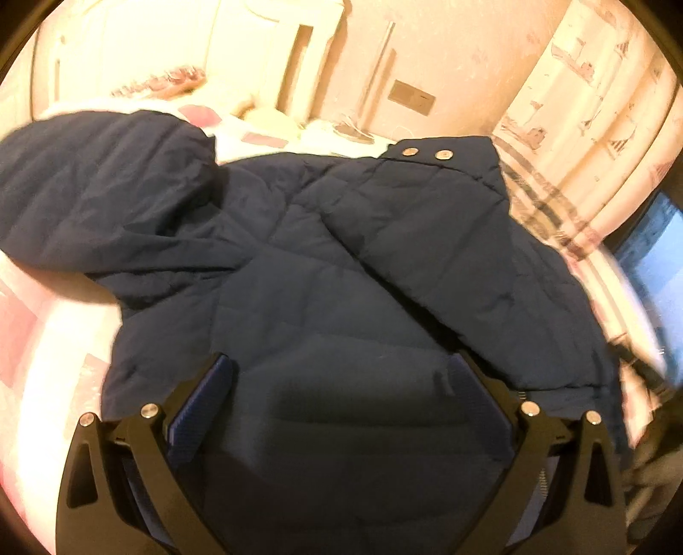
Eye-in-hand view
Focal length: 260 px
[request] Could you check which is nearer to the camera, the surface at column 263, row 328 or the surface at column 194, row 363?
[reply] surface at column 194, row 363
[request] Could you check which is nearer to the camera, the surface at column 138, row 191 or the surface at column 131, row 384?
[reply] surface at column 131, row 384
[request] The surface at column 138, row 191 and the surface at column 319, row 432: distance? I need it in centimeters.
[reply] 16.3
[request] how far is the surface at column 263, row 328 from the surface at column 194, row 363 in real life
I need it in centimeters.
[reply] 3.8
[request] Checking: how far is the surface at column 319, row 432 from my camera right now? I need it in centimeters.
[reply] 9.7
